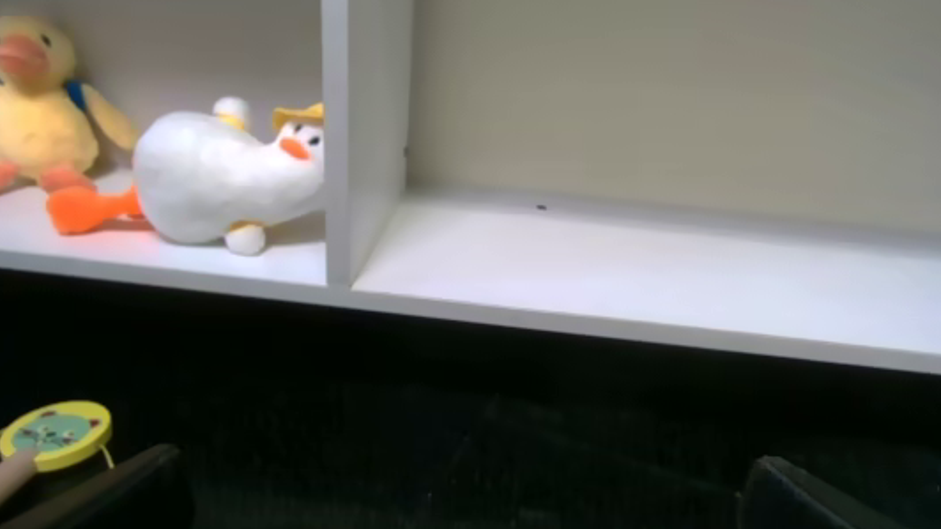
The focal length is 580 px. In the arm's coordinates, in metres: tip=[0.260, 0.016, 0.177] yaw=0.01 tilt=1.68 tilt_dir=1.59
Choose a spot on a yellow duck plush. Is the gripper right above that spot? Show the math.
Yellow duck plush: at (27, 110)
Going straight down, the gripper lands: below the picture
Error right in the picture ≈ -0.312 m
Error up in the picture ≈ 0.295 m
Picture right, in the arm's axes = (cos(yaw), sin(yaw)) = (cos(0.01), sin(0.01)) = (1.000, 0.010)
Picture up, in the arm's axes = (-sin(yaw), cos(yaw)) = (-0.010, 1.000)
Move = error right × picture right + error up × picture up = -0.312 × (1.000, 0.010) + 0.295 × (-0.010, 1.000) = (-0.315, 0.292) m
New position = tip + move = (0.260, 0.016) + (-0.315, 0.292) = (-0.055, 0.308) m
Length of the move = √((-0.315)² + 0.292²) = 0.430 m
Lined up (within 0.02 m)? 0.430 ≥ 0.02, so no
